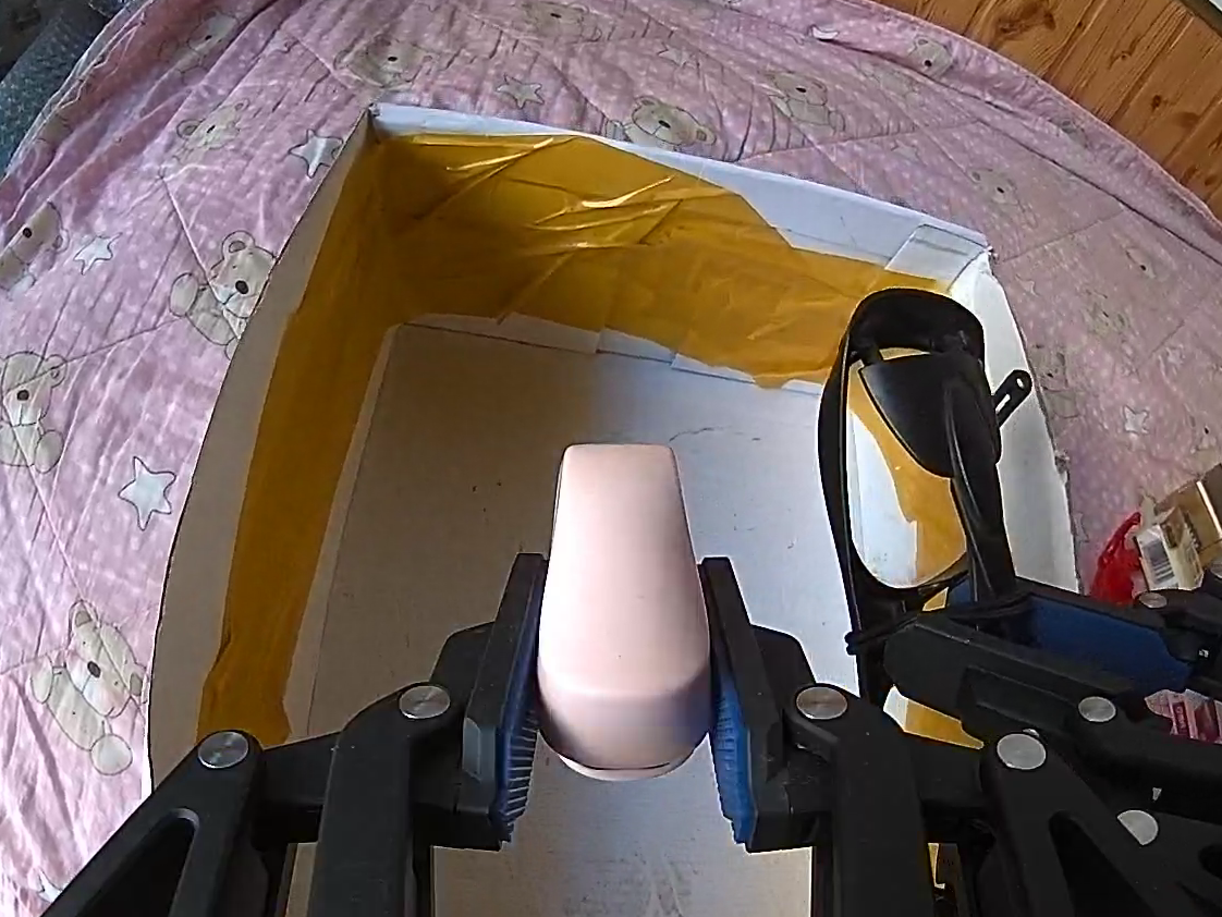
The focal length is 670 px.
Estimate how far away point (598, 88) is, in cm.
37.9
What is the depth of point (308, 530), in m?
0.209
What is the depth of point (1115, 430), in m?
0.351
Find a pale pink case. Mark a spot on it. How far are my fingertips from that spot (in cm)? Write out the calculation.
Where the fingertips would meet: pixel (619, 576), depth ≈ 13.1 cm
Pale pink case: pixel (623, 653), depth ≈ 8.3 cm
Ahead = object depth - fingertip depth = 8.3 - 13.1 = -4.8 cm
Right of the fingertips ≈ 0.1 cm
Down from the fingertips ≈ -0.2 cm
Total distance = √(ahead² + right² + down²) = √((-4.8)² + 0.1² + (-0.2)²) = 4.8 cm
